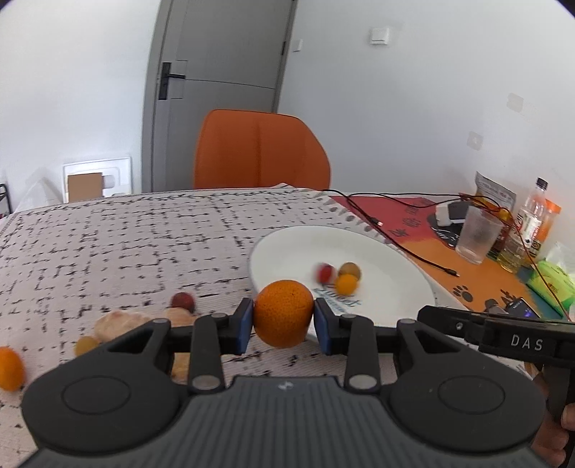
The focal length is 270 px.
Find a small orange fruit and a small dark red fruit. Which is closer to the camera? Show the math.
Small orange fruit: at (284, 304), depth ≈ 13.1 cm
Small dark red fruit: at (324, 273), depth ≈ 30.0 cm
Depths: 13.1 < 30.0
Answer: small orange fruit
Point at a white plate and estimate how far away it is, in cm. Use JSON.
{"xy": [392, 291], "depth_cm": 30.0}
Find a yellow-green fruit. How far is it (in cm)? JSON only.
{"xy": [348, 269], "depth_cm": 30.3}
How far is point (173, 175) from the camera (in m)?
1.566
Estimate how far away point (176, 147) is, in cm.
149.3
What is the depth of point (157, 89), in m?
1.247
